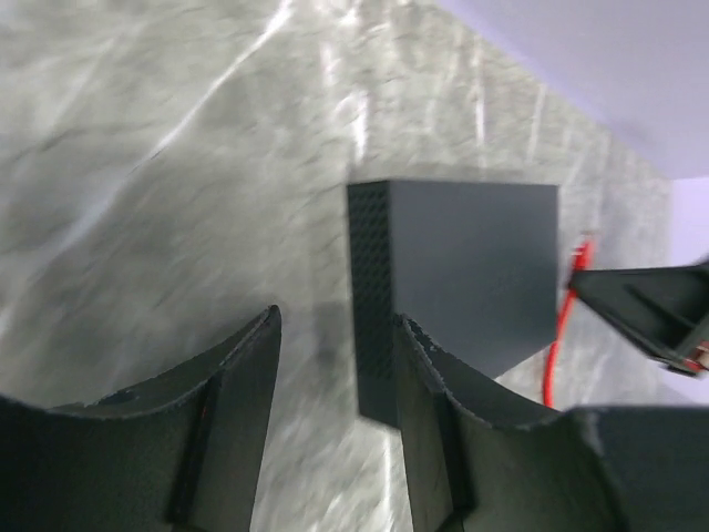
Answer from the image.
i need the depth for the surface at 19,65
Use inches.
about 4.0in
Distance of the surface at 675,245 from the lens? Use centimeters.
about 66.2cm
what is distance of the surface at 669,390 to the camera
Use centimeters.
about 66.3cm
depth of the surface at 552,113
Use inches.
about 12.5in
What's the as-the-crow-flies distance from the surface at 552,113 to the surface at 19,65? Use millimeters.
about 320mm
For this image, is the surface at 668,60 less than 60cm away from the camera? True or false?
true
